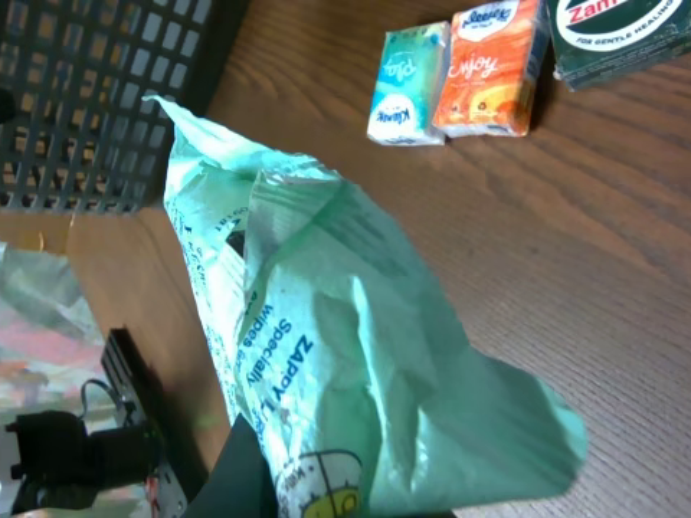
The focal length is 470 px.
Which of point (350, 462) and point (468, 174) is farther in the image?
point (468, 174)

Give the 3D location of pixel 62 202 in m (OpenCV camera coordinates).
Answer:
(-0.311, -0.063, 0.482)

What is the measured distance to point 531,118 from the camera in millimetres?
285

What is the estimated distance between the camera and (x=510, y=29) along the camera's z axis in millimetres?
266

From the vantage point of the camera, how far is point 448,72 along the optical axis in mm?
285

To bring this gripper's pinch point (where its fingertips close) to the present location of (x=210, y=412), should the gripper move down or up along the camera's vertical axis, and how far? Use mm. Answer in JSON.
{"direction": "down", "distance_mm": 128}

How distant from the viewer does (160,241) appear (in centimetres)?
59.7

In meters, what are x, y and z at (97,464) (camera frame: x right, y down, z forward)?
(-0.255, 0.212, 0.455)

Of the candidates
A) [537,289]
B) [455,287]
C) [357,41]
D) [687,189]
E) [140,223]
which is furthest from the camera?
[140,223]

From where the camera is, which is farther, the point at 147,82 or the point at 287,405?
the point at 147,82

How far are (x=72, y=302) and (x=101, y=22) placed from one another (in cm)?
74.6

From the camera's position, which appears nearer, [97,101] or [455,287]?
[455,287]

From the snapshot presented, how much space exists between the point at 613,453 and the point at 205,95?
0.502 meters

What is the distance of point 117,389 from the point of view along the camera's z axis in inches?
23.07

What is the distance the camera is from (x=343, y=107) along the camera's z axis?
0.391 m

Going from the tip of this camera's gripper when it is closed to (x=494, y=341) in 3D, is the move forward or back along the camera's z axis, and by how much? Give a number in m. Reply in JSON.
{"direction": "forward", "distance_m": 0.193}

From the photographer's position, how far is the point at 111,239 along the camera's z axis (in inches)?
28.09

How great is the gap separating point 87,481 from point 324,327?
19.51 inches

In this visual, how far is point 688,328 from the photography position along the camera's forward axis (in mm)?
228

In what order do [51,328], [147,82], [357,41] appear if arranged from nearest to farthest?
[357,41], [147,82], [51,328]

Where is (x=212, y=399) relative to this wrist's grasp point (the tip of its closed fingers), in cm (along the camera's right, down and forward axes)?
(-13.0, 11.4, 38.6)

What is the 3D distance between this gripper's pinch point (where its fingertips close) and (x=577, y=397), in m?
0.210

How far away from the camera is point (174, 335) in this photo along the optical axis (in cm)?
54.6

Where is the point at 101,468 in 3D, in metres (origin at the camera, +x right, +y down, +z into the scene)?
(-0.251, 0.216, 0.456)

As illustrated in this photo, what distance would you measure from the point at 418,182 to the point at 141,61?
0.318m

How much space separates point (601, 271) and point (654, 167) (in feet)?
0.182

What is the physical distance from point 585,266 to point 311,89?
274 mm
